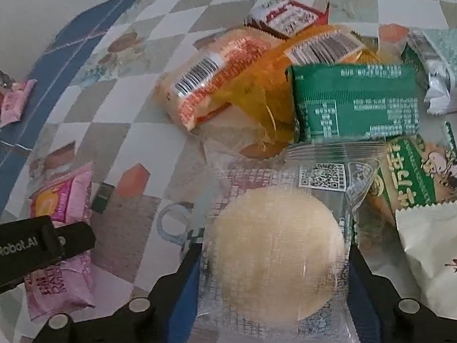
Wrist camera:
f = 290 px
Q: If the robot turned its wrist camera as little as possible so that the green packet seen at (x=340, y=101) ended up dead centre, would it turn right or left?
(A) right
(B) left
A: (A)
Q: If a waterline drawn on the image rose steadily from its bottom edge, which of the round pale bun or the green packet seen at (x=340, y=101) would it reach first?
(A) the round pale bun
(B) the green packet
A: (A)
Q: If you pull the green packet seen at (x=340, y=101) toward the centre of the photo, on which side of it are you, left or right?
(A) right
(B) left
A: (B)
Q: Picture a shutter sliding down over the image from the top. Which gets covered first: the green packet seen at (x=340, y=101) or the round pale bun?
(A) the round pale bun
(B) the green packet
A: (B)
